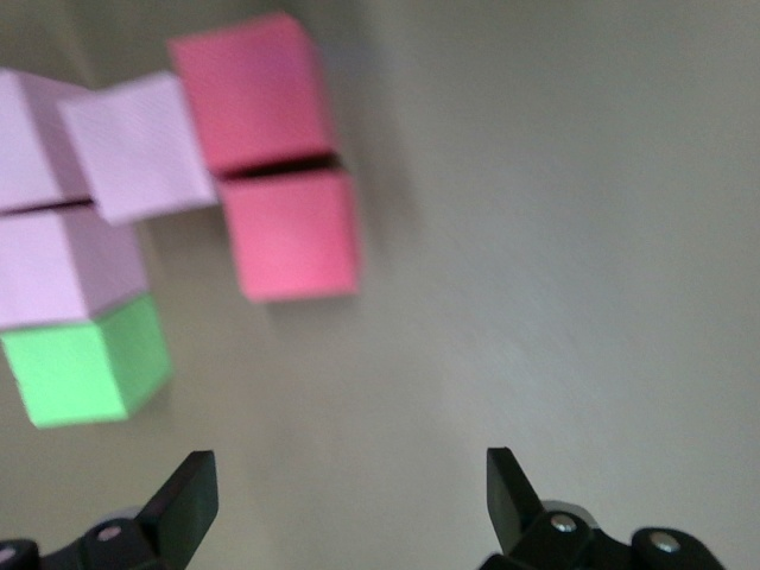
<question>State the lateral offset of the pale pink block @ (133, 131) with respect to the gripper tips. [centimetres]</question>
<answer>Probably 10.8 centimetres to the left.</answer>
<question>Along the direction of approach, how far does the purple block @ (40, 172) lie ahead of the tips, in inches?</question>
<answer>3.2 inches from the fingertips.</answer>
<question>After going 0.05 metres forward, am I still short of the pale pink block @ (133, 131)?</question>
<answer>Yes</answer>
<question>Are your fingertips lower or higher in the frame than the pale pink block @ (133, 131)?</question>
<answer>In the frame, the fingertips appear lower than the pale pink block @ (133, 131).</answer>
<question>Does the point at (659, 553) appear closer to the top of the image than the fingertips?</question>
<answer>No.</answer>
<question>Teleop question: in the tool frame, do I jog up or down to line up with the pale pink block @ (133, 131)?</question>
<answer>Shift up.</answer>
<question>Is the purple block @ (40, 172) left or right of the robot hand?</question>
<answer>The answer is left.</answer>
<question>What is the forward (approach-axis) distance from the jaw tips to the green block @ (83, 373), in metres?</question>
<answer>Around 0.107 metres forward.</answer>
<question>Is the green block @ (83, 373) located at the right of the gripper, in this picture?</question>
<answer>No</answer>
